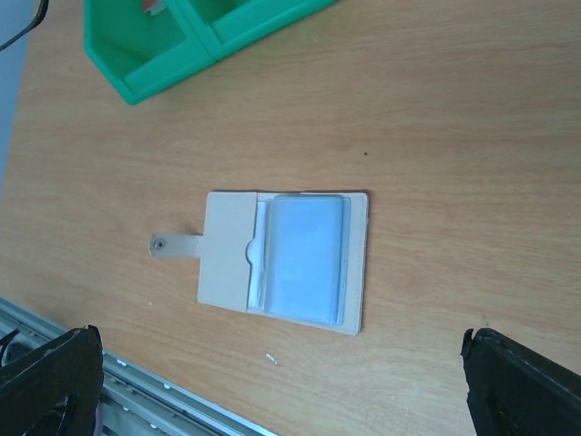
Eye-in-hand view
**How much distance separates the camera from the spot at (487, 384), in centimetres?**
about 8.5 centimetres

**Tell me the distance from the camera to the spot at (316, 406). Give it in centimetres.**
about 30.2 centimetres

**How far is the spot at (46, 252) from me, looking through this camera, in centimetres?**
about 51.2 centimetres

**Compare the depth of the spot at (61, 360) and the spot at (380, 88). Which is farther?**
the spot at (380, 88)

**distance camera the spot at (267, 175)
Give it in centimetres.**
about 34.5 centimetres

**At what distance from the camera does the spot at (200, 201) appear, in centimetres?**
about 38.2 centimetres

